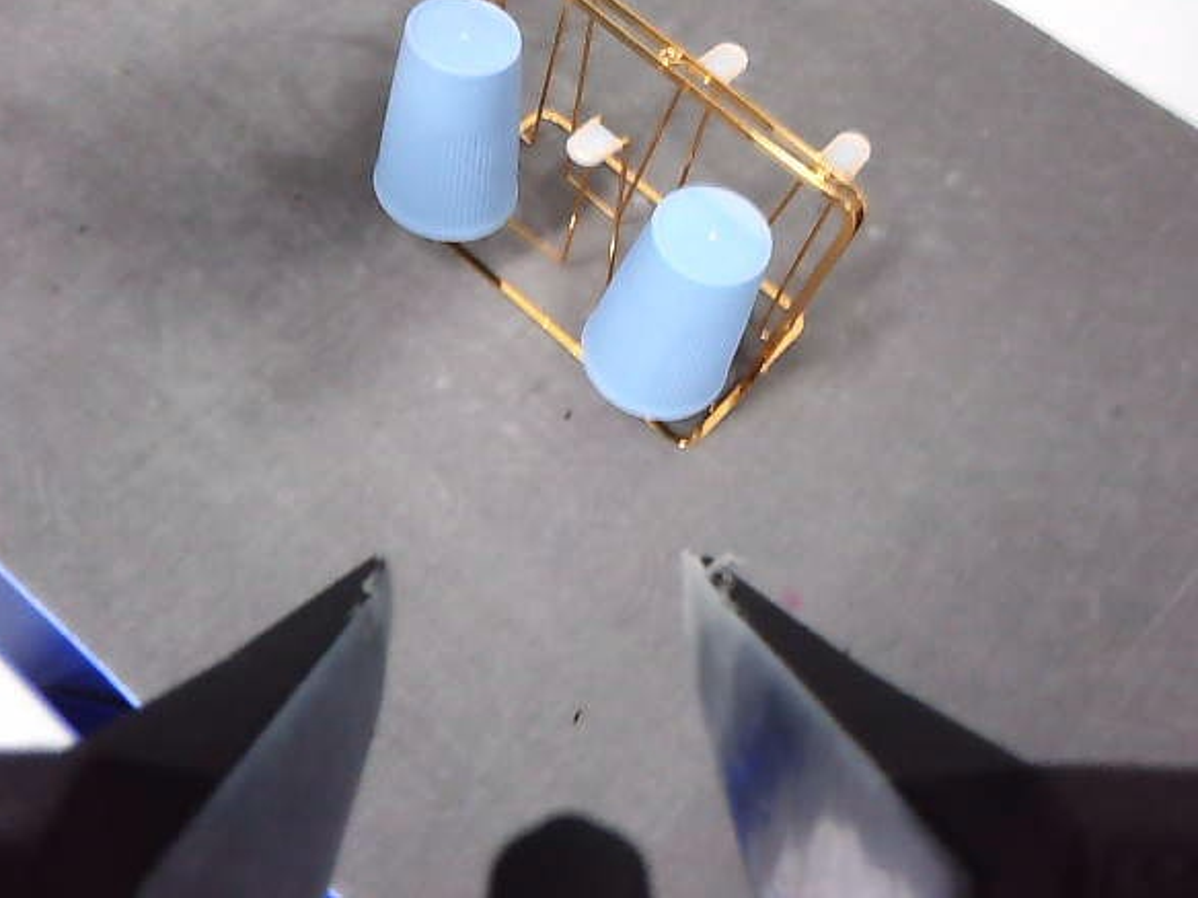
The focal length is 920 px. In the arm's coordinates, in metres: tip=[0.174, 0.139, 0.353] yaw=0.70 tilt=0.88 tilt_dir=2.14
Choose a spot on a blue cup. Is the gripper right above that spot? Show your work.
Blue cup: pixel (446, 163)
Going straight down, the gripper lands at: (430, 806)
Offset right in the image ~ -0.019 m
Offset up in the image ~ 0.287 m
Image right, in the arm's axes = (cos(yaw), sin(yaw)) = (cos(0.70), sin(0.70)) = (0.765, 0.644)
Image up, in the arm's axes = (-sin(yaw), cos(yaw)) = (-0.644, 0.765)
Move = offset right * image right + offset up * image up = -0.019 * (0.765, 0.644) + 0.287 * (-0.644, 0.765) = (-0.199, 0.207) m
Goal = tip + move = (0.174, 0.139) + (-0.199, 0.207) = (-0.025, 0.346) m
Distance to move = sqrt((-0.199)**2 + 0.207**2) = 0.287 m
Lined up (within 0.02 m)? 0.287 >= 0.02, so no
